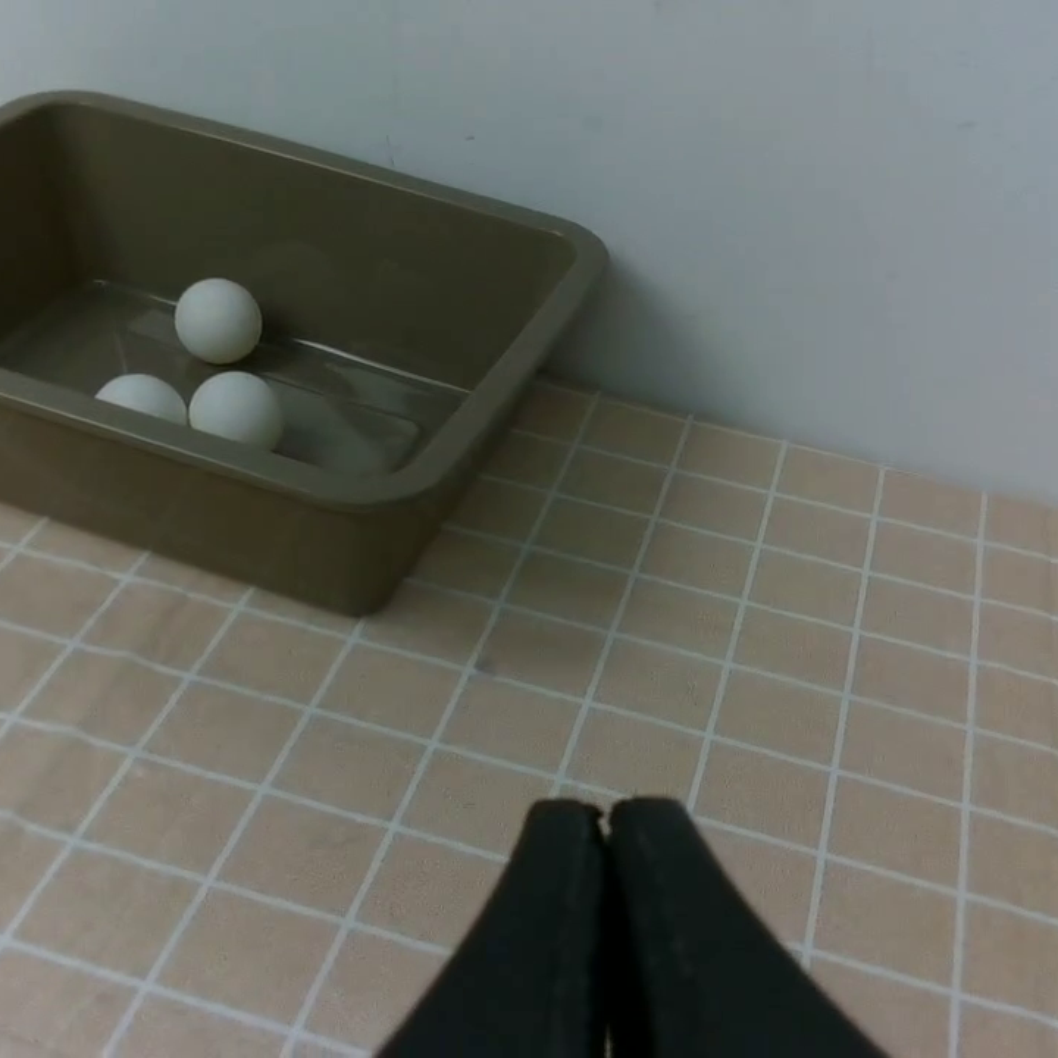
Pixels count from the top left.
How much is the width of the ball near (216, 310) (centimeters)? ~4.0 cm
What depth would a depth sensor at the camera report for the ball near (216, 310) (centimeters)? ~62.6 cm
